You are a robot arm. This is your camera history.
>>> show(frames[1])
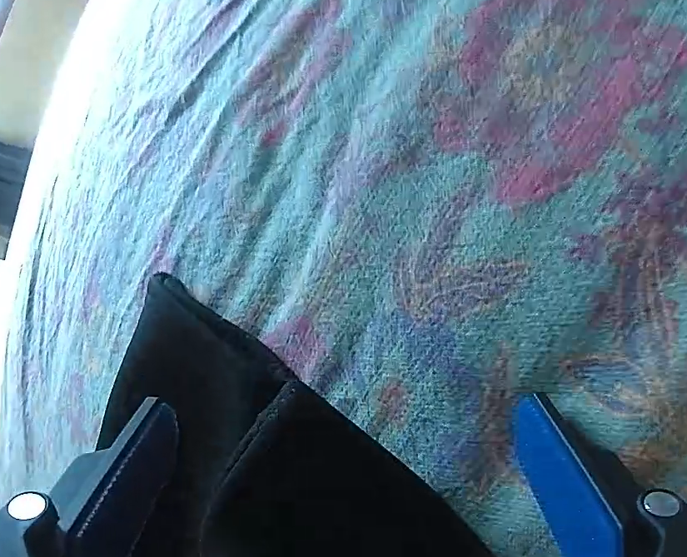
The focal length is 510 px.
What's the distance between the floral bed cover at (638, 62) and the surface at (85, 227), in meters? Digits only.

0.468

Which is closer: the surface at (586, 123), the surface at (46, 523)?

surface at (46, 523)

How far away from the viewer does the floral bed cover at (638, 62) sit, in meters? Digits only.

0.101

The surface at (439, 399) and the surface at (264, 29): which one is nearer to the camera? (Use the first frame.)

surface at (439, 399)

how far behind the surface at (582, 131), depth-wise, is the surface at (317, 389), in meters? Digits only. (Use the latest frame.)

0.056

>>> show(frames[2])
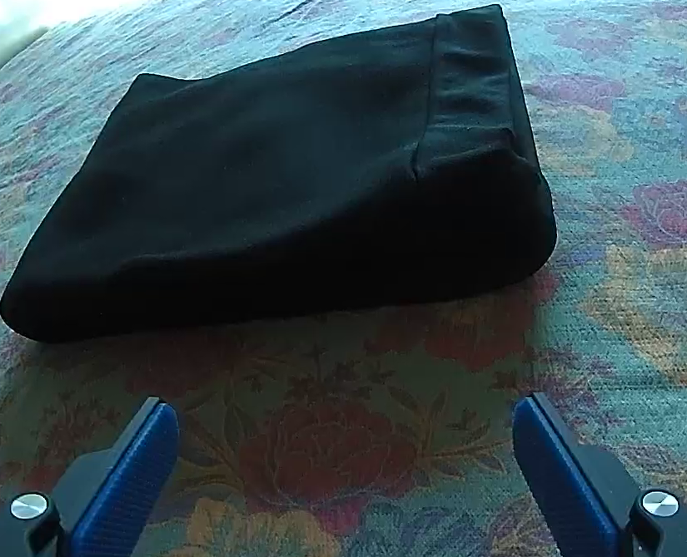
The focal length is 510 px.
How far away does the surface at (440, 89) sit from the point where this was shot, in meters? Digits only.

0.238

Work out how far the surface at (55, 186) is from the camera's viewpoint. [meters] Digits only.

0.413

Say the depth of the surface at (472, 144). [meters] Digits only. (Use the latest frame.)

0.195

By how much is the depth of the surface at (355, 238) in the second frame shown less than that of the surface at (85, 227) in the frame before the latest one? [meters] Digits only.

0.248

